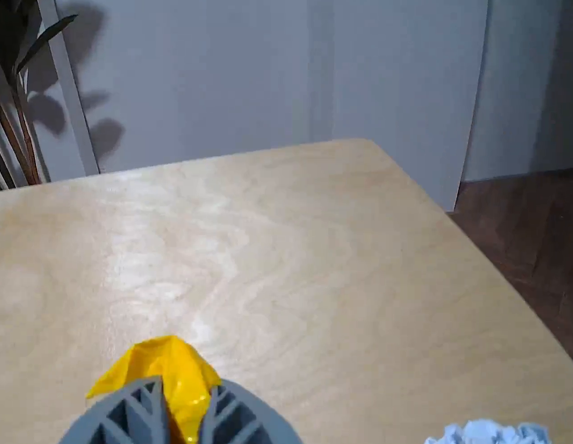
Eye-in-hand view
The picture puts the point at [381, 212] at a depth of 31 cm.
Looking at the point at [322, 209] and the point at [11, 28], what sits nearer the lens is the point at [322, 209].
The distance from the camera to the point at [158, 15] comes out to 132 cm.
